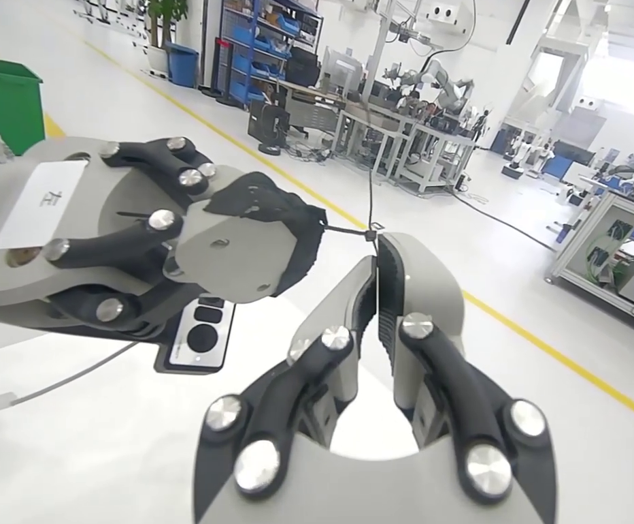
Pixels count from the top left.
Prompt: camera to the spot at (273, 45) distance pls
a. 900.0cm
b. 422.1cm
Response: b

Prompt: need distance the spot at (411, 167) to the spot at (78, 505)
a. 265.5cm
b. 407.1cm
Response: b

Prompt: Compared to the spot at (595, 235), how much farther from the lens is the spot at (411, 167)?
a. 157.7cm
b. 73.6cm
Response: a

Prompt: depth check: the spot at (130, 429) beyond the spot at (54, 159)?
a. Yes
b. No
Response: a

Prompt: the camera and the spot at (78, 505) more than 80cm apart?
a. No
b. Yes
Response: a

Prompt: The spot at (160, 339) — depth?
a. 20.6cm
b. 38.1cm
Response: a

